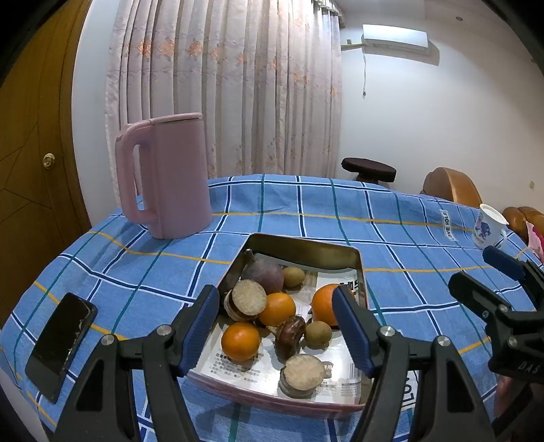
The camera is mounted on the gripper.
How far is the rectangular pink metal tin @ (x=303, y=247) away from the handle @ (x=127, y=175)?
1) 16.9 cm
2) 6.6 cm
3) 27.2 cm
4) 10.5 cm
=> 3) 27.2 cm
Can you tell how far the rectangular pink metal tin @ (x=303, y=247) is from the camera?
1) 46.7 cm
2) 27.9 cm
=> 2) 27.9 cm
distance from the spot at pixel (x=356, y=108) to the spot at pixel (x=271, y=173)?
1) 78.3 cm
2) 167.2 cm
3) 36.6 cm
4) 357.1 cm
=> 2) 167.2 cm
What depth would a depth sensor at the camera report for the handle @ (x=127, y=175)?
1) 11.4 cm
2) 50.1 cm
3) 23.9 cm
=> 3) 23.9 cm
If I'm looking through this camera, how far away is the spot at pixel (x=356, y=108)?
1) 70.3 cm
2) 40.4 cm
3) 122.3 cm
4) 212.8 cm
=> 4) 212.8 cm
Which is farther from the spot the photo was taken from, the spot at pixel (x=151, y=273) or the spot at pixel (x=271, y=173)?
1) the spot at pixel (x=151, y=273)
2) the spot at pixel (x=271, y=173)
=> 2) the spot at pixel (x=271, y=173)
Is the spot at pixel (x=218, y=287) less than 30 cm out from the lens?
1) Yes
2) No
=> 1) Yes
